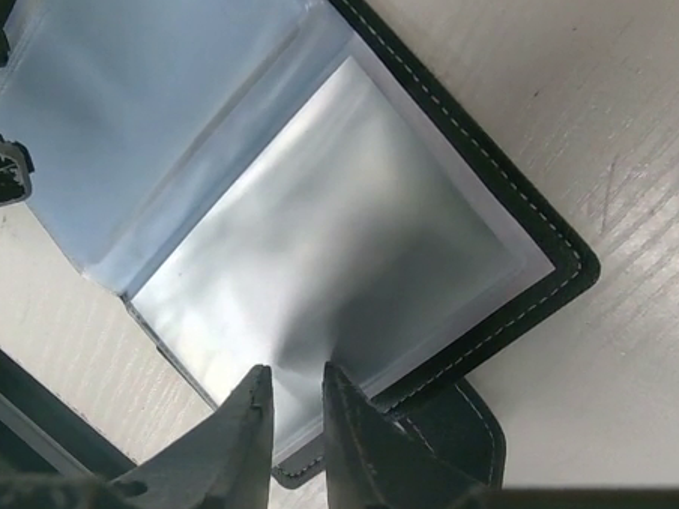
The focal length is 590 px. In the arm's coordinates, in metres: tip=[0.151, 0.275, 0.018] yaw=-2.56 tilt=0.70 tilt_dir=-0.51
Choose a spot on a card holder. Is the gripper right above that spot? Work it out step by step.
Card holder: at (257, 168)
Spot straight below the gripper: (306, 369)
Error right in the image ≈ -0.009 m
Error up in the image ≈ 0.052 m
Image right, in the arm's axes = (cos(yaw), sin(yaw)) = (cos(-2.56), sin(-2.56)) = (-0.836, -0.549)
Image up, in the arm's axes = (-sin(yaw), cos(yaw)) = (0.549, -0.836)
Move = error right × image right + error up × image up = -0.009 × (-0.836, -0.549) + 0.052 × (0.549, -0.836) = (0.036, -0.039) m
Goal = tip + move = (0.151, 0.275) + (0.036, -0.039) = (0.187, 0.236) m
Distance to move = √(0.036² + (-0.039)²) = 0.053 m
Lined up (within 0.02 m)? 0.053 ≥ 0.02, so no
